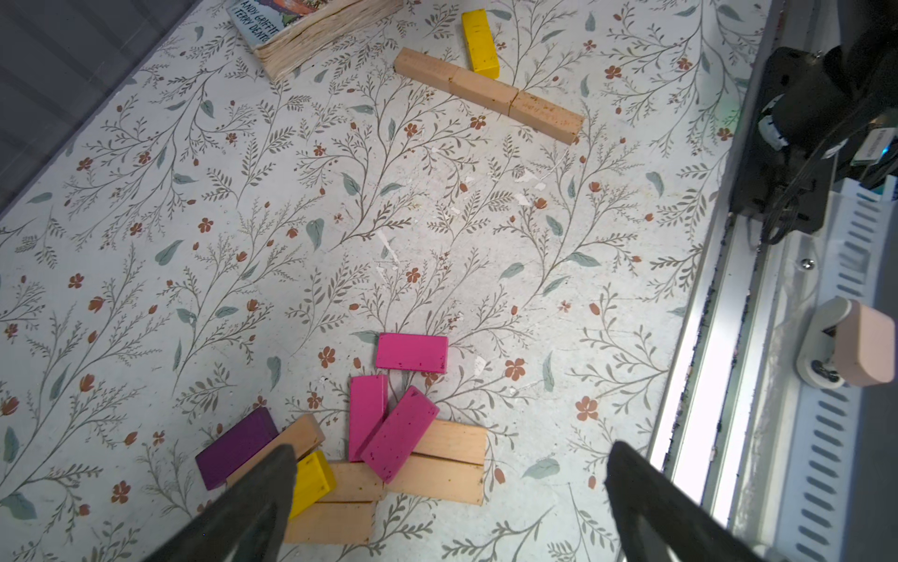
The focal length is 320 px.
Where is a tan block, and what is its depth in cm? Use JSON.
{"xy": [534, 112], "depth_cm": 32.9}
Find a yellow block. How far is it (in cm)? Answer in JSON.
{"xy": [481, 48], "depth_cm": 36.1}
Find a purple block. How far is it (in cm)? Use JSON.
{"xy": [220, 459], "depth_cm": 25.4}
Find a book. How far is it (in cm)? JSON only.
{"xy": [285, 30], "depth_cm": 36.0}
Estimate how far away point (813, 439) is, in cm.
23.5
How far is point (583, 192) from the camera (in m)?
0.313
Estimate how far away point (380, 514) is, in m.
0.245
